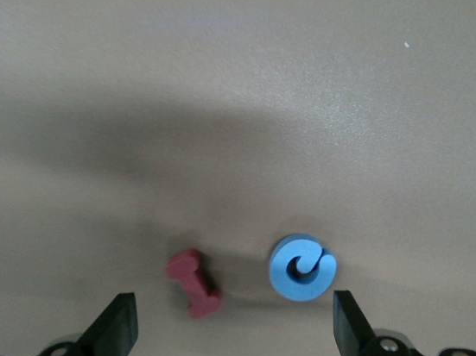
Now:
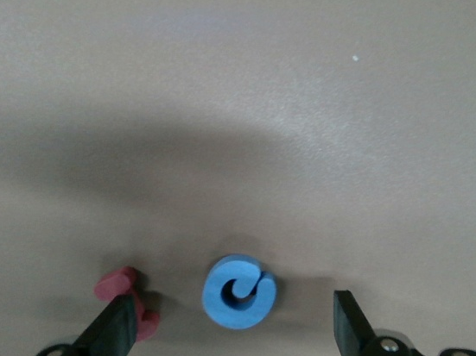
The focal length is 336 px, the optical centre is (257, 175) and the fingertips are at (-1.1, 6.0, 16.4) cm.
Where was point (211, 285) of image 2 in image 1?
[277, 263]
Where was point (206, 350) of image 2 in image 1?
[270, 320]
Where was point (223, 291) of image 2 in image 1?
[288, 268]
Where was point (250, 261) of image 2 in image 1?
[312, 240]
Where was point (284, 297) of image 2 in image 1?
[344, 271]
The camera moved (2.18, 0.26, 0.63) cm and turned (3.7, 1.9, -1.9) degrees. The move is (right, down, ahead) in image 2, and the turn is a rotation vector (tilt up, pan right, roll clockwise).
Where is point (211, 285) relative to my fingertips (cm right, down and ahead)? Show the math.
Match in image 1: (277, 263)
Lens distortion: small
With the camera's turn undone = (277, 263) rotated by (-3.7, -1.9, 1.9) degrees = (263, 287)
Shift in x = 263 - 211 = 52 px
Pixels from centre = 263 - 257 = 6 px
Depth = (focal length * move right - pixels from centre * move ahead) / shift = (336 * 2.18 - 6 * 0.63) / 52 = (732.48 - 3.78) / 52 = 728.7 / 52 = 14.0 cm
Right of the camera = (x - centre x) * depth / focal length = (211 - 257) * 14.0 / 336 = -1.9 cm
Down from the camera = (y - centre y) * depth / focal length = (285 - 175) * 14.0 / 336 = 4.6 cm
From the fingertips = (right, down, depth) - fingertips = (-1.9, 4.6, 14.0) - (-1.1, 6.0, 16.4) = (-0.8, -1.4, -2.4) cm
Between the fingers? maybe
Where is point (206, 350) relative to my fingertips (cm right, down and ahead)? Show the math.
Match in image 1: (270, 320)
Lens distortion: small
With the camera's turn undone = (270, 320) rotated by (-3.7, -1.9, 1.9) degrees = (254, 347)
Shift in x = 254 - 206 = 48 px
Pixels from centre = 254 - 257 = -3 px
Depth = (focal length * move right - pixels from centre * move ahead) / shift = (336 * 2.18 - (-3) * 0.63) / 48 = (732.48 - (-1.89)) / 48 = 734.37 / 48 = 15.3 cm
Right of the camera: about -2.4 cm
Down from the camera: about 8.1 cm
From the fingertips = (right, down, depth) - fingertips = (-2.4, 8.1, 15.3) - (-1.1, 6.0, 16.4) = (-1.3, 2.1, -1.1) cm
Between the fingers? no
